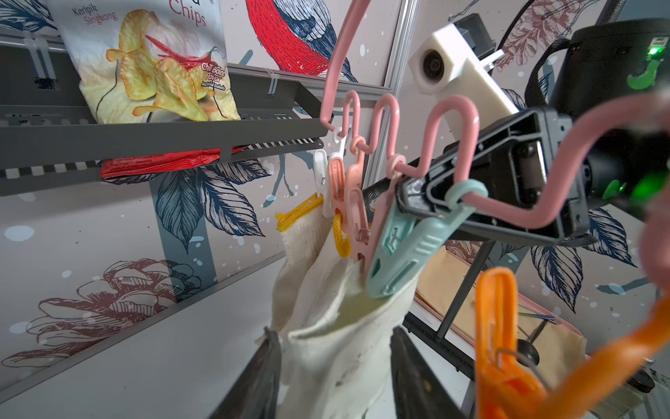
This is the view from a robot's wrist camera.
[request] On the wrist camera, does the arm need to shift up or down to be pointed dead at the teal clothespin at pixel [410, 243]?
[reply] up
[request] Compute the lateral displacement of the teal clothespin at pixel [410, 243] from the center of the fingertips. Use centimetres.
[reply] right by 3.4
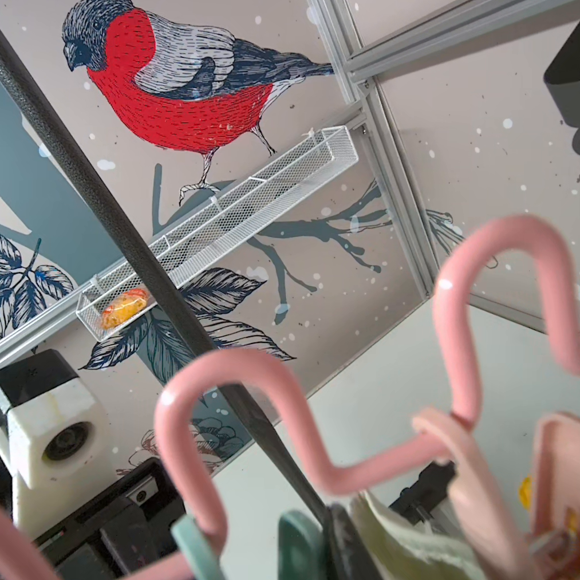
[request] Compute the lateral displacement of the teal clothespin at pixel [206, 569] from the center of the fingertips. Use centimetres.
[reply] left by 1.2
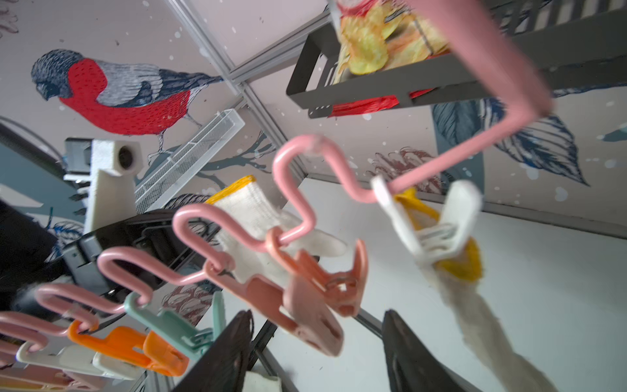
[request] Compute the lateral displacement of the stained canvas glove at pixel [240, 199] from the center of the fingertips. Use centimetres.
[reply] left by 7.0
